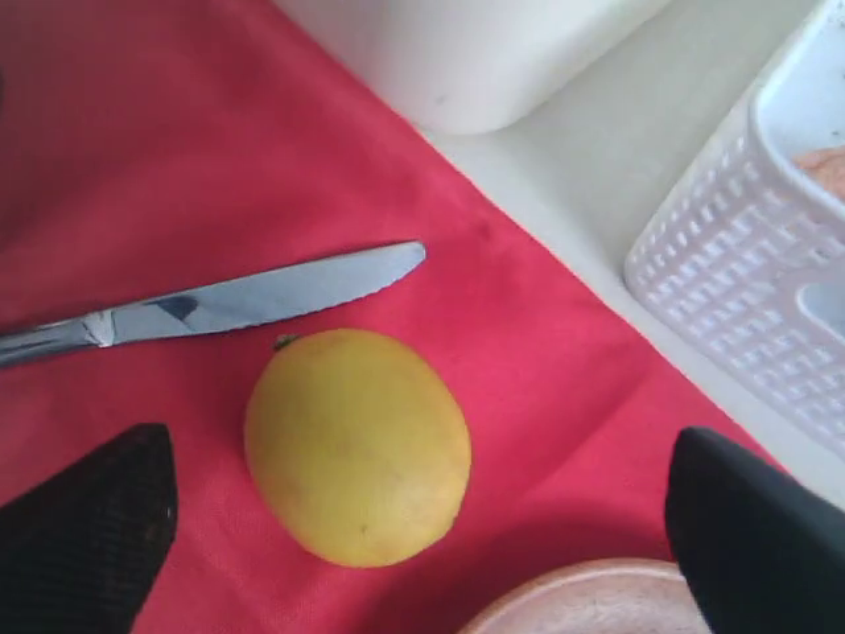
Give an estimate of the distance between the white basket at (737,263) and the lemon at (359,436). Report lengths in centimeters.
11.4 centimeters
The red cloth — depth in centimeters?
22.1 centimeters
Looking at the lemon, how wide is it in centimeters?
5.1 centimeters
